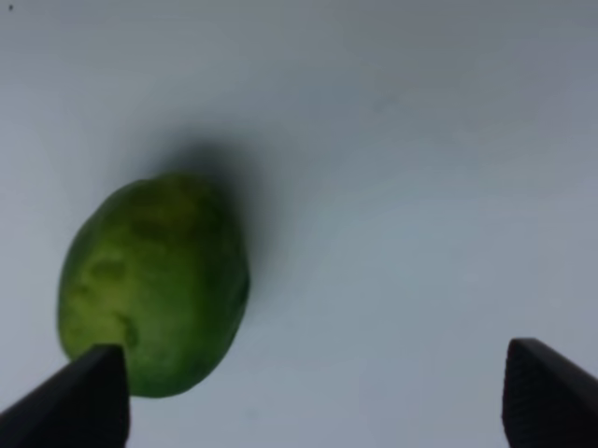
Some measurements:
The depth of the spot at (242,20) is 20 cm.
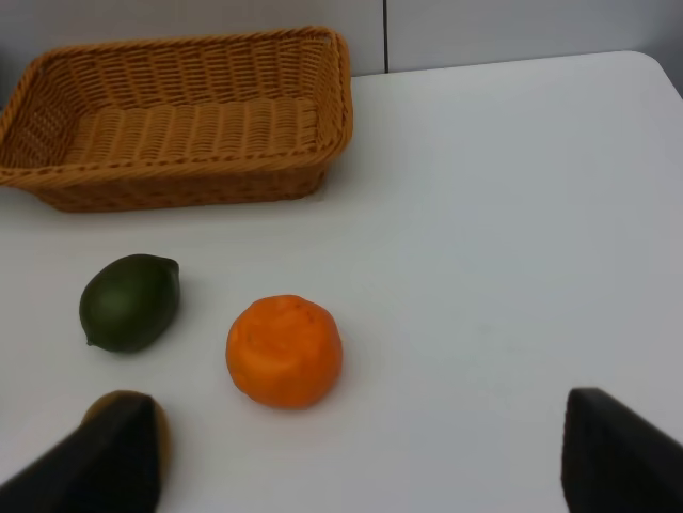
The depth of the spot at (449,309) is 47 cm.
